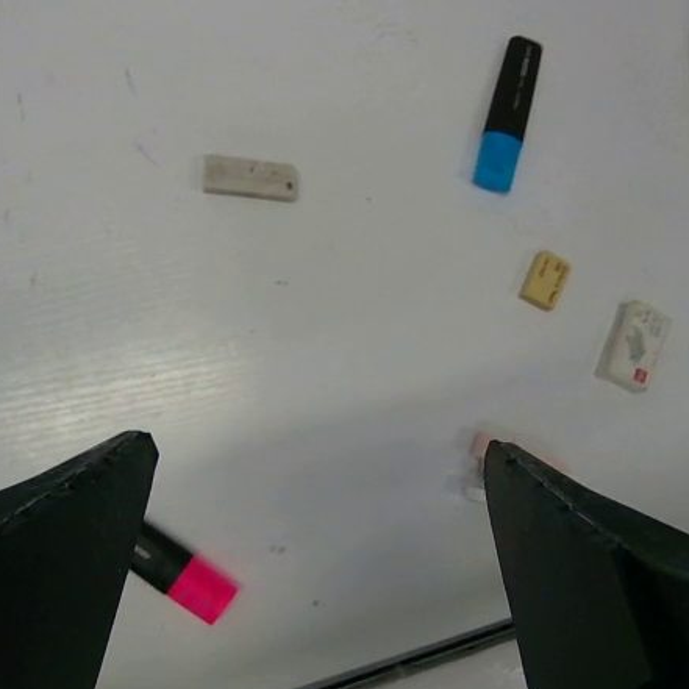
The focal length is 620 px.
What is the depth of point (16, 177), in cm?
35.2
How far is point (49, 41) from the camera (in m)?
0.359
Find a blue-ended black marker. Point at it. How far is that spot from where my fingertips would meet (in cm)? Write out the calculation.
Where the fingertips would meet: pixel (315, 449), depth ≈ 14.9 cm
Blue-ended black marker: pixel (519, 74), depth ≈ 39.5 cm
Forward = object depth − fingertip depth = 39.5 − 14.9 = 24.6 cm
Right of the fingertips ≈ 12.2 cm
Down from the fingertips ≈ -21.6 cm
Straight-line distance = √(forward² + right² + down²) = √(24.6² + 12.2² + (-21.6)²) = 34.9 cm
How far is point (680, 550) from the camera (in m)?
0.078
